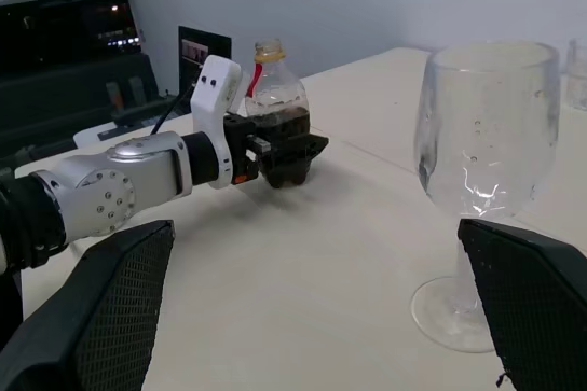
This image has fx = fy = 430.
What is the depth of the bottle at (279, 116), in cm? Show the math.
Actual size ≈ 14.5 cm
Opposite edges: (262, 42), (295, 183)
Size in pixels = √((295 - 262)² + (183 - 42)²) = 145 px
Distance from the camera = focal length × actual size / size in pixels = 430 × 14.5 / 145 = 43.0 cm
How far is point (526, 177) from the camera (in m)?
0.20
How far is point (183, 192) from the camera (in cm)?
38.2
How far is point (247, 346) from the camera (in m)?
0.29
